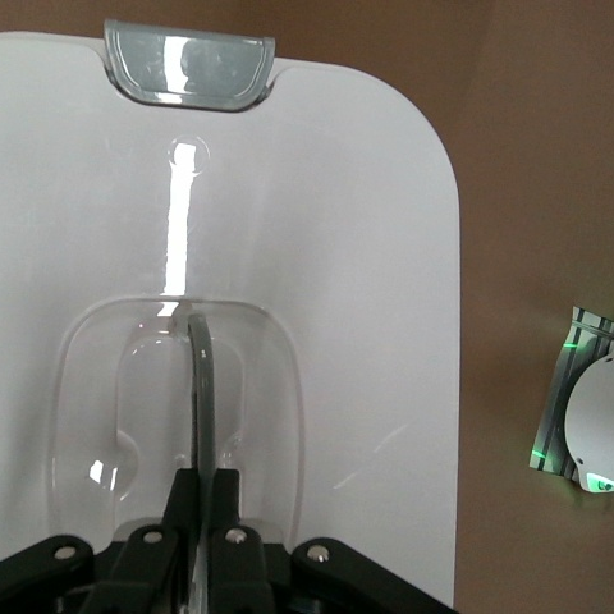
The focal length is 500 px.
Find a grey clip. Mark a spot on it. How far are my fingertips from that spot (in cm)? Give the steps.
Where the fingertips would meet: at (205, 500), depth ≈ 16.4 cm
Grey clip: at (169, 67), depth ≈ 18.0 cm
Ahead = object depth - fingertip depth = 18.0 - 16.4 = 1.6 cm
Right of the fingertips ≈ -1.4 cm
Down from the fingertips ≈ -15.2 cm
Straight-line distance = sqrt(ahead^2 + right^2 + down^2) = sqrt(1.6^2 + (-1.4)^2 + (-15.2)^2) = 15.3 cm
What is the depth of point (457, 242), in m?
0.198
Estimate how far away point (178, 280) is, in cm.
19.6
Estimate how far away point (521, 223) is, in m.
0.535
